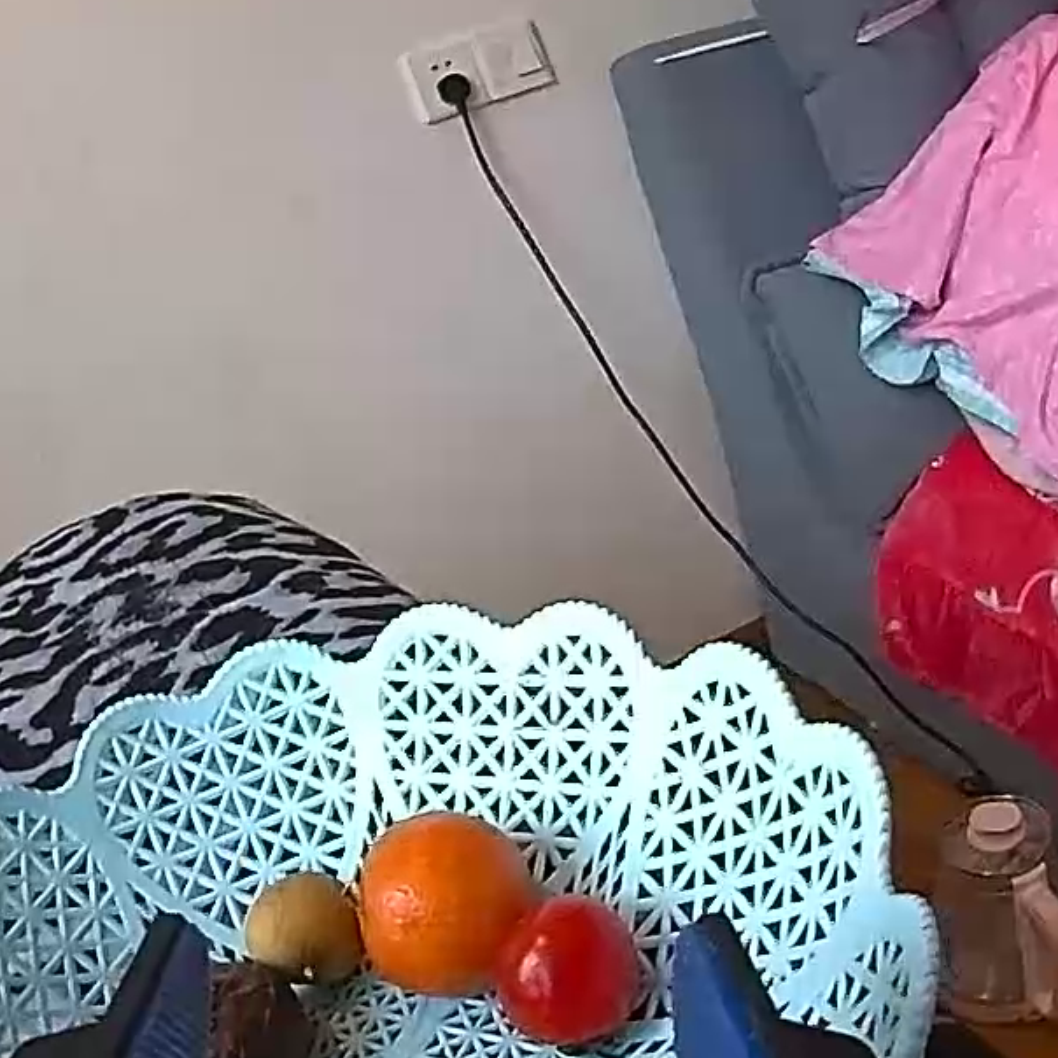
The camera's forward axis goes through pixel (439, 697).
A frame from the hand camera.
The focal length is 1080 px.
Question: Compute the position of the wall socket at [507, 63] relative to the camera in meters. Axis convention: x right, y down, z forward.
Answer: 0.092, -0.725, 1.141

